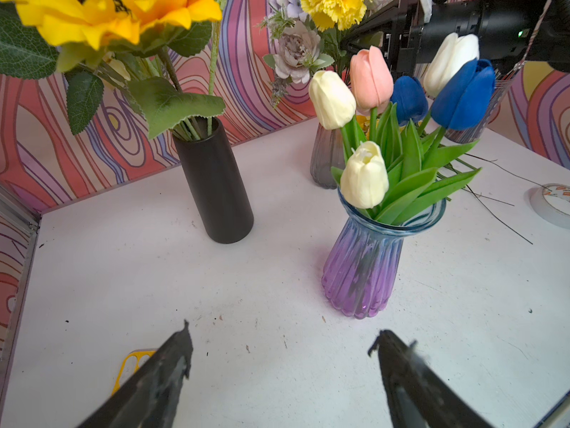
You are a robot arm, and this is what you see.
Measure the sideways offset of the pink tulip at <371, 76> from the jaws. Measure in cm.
7.4 right
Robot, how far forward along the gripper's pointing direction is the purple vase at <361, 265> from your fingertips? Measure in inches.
6.4
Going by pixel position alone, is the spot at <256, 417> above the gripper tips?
no
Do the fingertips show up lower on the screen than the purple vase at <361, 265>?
yes
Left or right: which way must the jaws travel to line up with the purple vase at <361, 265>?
right
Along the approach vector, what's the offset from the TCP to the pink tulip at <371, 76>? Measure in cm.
15.9
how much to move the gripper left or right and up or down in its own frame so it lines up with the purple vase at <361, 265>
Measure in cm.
9.6 right, 9.5 down
